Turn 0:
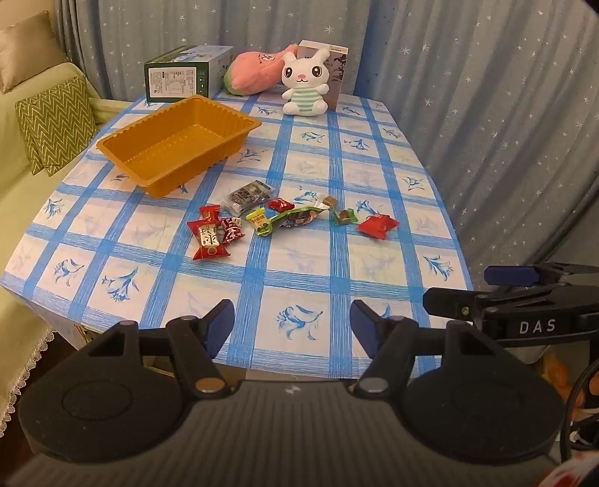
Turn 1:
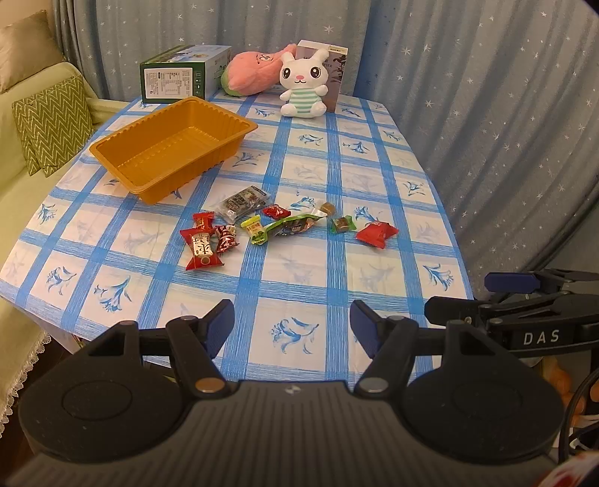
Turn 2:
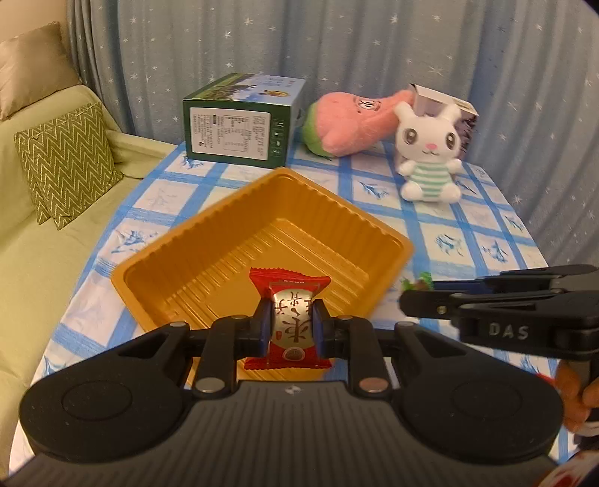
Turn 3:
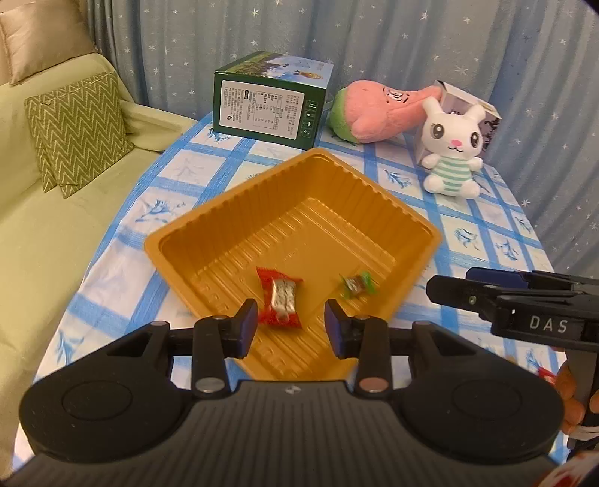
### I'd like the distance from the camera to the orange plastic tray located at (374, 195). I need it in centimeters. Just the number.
35.0

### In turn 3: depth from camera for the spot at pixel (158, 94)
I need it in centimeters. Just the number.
101.9

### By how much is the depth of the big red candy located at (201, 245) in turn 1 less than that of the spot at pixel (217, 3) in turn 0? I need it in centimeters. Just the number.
38.7

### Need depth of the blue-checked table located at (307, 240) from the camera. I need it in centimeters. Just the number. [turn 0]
42.4

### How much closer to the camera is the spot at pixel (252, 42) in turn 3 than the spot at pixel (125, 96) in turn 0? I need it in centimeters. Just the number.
46.2

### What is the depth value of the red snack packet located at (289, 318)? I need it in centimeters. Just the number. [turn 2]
14.2

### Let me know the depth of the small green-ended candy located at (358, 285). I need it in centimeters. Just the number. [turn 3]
31.1

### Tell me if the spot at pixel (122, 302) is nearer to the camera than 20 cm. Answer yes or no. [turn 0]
no

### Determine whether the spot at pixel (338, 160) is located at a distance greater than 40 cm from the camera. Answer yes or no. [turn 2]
yes

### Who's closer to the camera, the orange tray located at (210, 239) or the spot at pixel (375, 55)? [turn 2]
orange tray located at (210, 239)

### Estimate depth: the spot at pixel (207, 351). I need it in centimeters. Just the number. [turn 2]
7.5

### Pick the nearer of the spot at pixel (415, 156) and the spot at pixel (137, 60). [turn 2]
spot at pixel (415, 156)

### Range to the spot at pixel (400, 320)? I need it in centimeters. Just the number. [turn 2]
31.2

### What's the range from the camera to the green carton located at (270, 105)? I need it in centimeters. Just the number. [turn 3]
45.6

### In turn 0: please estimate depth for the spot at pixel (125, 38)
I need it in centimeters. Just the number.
92.2

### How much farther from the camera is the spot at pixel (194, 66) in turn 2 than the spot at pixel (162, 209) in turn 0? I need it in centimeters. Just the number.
38.7

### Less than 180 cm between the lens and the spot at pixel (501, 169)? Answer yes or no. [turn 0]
yes

